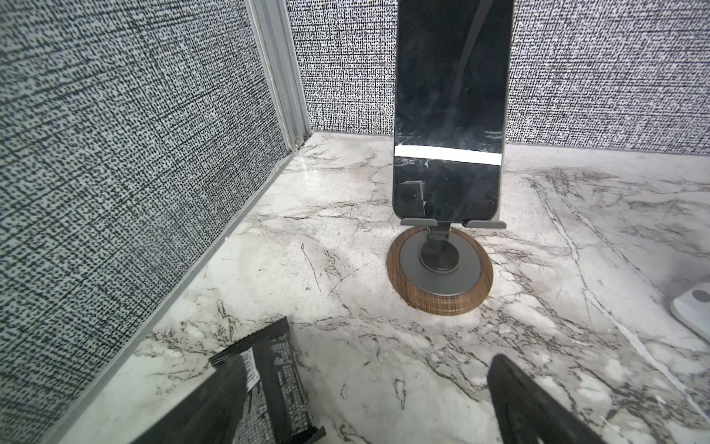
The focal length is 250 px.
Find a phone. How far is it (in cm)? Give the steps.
Pixel: (455, 34)
Endpoints: (395, 108), (505, 112)
Size in pixels = √((505 - 395)² + (112 - 108)²) = 110 px
Physical size ≈ 7.0 cm
Distance from the camera = focal length · physical size / size in pixels = 250 · 7.0 / 110 = 15.9 cm
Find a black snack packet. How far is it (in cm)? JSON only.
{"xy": [240, 395], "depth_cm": 9.1}
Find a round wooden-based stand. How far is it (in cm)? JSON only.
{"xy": [447, 304], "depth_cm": 19.9}
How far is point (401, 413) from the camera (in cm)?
15.9
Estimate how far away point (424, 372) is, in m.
0.173
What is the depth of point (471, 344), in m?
0.184
